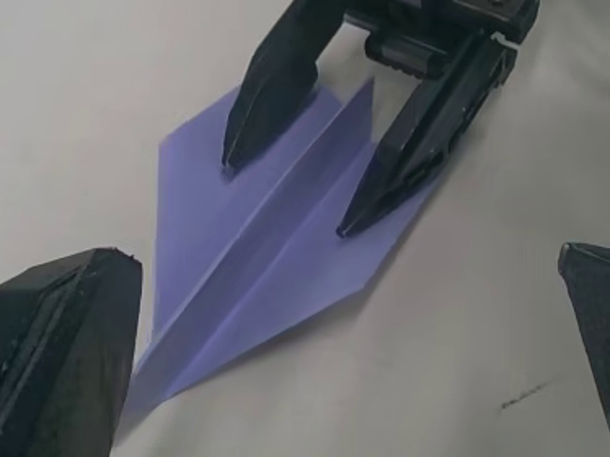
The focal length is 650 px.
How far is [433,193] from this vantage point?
216mm

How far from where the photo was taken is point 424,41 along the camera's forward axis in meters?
0.221

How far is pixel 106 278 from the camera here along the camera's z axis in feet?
0.273

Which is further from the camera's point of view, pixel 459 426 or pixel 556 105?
pixel 556 105

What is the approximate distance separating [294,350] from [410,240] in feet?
0.169

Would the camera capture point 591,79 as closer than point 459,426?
No

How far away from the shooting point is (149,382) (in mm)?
181

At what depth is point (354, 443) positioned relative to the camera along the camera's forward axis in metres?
0.173

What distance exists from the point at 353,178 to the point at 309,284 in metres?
0.044

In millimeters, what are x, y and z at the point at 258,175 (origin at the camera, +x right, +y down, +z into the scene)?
(-16, -18, 216)

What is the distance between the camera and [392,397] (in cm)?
18.0

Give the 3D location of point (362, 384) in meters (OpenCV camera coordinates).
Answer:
(0.016, 0.044, 0.183)

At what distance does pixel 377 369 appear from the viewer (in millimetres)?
185

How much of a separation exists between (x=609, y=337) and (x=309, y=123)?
0.157 meters

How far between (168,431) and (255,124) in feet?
0.333

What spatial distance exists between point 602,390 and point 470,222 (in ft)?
0.396

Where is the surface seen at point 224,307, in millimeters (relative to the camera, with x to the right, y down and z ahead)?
(-24, 24, 194)

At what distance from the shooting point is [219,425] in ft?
0.581

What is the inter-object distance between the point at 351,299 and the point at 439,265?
0.030 metres

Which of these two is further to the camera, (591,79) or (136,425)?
(591,79)

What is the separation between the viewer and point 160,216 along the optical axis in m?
0.214
